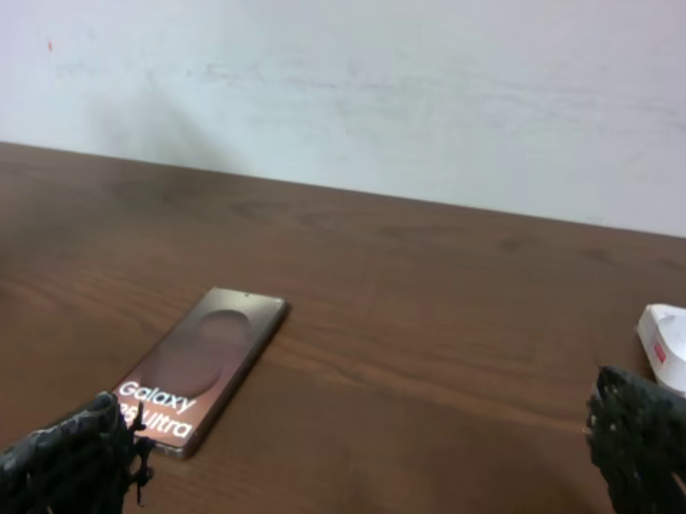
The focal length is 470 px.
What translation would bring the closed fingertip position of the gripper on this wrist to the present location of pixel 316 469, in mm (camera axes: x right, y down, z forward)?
(-15, 92, 180)

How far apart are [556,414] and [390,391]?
0.11 metres

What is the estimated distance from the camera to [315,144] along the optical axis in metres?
0.63

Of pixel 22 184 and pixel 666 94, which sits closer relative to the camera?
pixel 666 94

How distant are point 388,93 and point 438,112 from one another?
0.214ft

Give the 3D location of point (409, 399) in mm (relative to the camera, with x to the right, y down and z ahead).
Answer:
(46, 99, 323)

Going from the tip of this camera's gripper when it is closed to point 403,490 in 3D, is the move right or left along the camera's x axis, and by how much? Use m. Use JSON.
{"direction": "right", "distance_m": 0.035}

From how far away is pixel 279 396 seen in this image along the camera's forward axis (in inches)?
12.73

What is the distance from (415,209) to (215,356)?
34.5cm

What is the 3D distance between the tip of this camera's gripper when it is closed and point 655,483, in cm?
5.4

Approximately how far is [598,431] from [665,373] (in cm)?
28.3

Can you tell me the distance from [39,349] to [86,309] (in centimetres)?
5.3

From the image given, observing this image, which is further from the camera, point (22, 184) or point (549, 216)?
point (22, 184)

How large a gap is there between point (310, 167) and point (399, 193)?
12.9 cm

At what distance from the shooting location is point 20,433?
29.3cm

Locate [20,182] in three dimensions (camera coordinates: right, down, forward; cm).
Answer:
(-46.4, -10.8, 66.0)

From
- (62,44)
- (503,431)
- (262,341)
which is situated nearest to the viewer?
(503,431)

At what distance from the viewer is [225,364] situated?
0.34m

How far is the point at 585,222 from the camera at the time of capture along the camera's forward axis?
1.892 feet

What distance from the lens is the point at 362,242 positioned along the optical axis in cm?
52.0

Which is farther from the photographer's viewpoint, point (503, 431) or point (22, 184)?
point (22, 184)

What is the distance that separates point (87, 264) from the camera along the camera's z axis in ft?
1.54

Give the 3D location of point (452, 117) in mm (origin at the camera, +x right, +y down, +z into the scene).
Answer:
(132, -169, 561)

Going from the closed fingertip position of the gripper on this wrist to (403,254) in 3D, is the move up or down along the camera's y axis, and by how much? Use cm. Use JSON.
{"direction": "up", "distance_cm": 3.7}

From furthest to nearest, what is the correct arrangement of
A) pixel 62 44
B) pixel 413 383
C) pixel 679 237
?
pixel 62 44 > pixel 679 237 > pixel 413 383

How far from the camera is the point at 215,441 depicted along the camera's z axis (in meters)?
0.29

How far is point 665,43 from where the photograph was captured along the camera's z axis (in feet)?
1.54
